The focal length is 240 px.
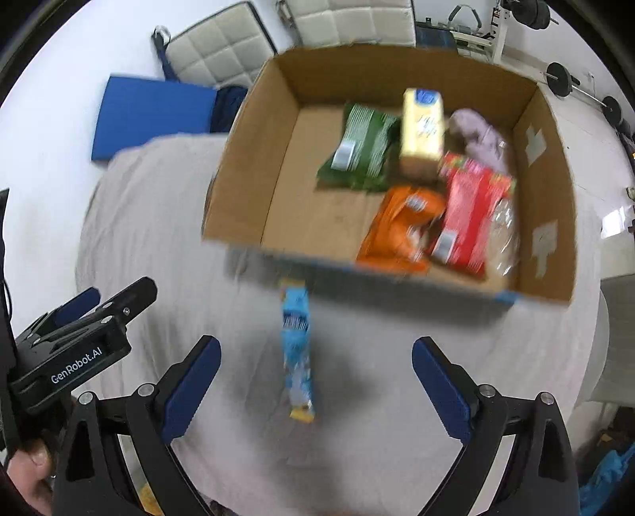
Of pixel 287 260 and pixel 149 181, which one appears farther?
pixel 149 181

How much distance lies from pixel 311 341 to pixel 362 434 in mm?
126

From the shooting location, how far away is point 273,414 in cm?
25.9

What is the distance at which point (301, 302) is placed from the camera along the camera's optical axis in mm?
258

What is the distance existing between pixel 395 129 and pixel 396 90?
6.4 cm

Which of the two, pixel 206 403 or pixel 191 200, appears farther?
pixel 191 200

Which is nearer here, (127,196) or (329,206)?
(329,206)

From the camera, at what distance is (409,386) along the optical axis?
8.87 inches

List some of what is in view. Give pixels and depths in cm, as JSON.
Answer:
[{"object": "yellow pack", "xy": [422, 131], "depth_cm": 19.4}, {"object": "cardboard box", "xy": [253, 167], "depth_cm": 24.7}, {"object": "red packet", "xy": [472, 214], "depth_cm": 18.9}, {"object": "light-blue snack packet", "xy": [297, 349], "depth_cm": 25.3}, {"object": "green packet", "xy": [361, 147], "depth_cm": 23.3}, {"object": "purple cloth", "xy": [480, 135], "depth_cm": 18.7}]

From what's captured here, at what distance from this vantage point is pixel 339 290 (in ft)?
0.862

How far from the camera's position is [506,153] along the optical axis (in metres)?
0.213

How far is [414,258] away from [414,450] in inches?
8.55

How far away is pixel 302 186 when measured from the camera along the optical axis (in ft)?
0.936

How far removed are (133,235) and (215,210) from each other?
1.056ft

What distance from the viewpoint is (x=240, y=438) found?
0.863 feet

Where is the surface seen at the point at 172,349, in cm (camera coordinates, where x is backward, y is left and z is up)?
(-31.4, 22.2, -12.3)

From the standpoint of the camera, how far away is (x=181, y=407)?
0.213 ft

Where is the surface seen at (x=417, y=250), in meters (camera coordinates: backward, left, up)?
(-0.216, -0.094, 0.018)
